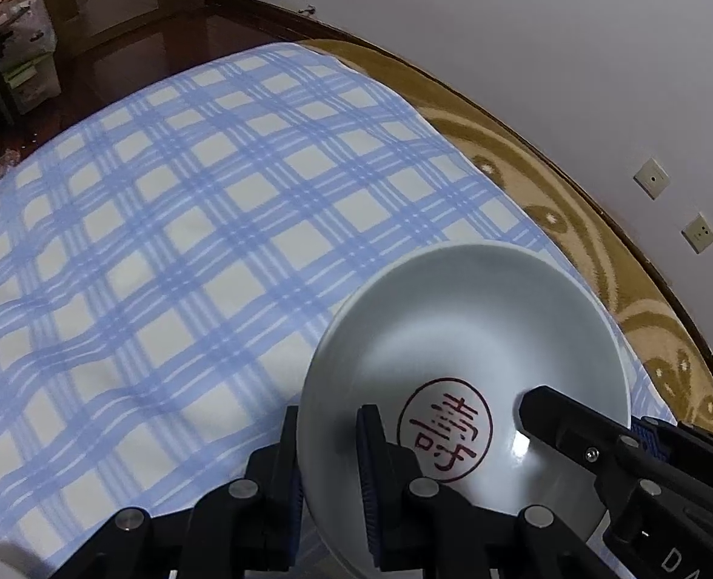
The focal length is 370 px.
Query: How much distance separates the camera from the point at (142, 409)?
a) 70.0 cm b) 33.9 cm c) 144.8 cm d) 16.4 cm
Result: d)
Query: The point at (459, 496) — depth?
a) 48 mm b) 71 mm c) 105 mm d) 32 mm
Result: b)
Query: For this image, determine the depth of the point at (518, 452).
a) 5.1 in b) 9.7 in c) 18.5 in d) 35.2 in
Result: a)
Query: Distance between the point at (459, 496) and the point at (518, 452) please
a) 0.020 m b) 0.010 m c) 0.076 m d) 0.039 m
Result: c)
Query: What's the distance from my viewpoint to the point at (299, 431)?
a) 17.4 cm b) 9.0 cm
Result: b)
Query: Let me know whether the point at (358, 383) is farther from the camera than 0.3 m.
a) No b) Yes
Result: a)
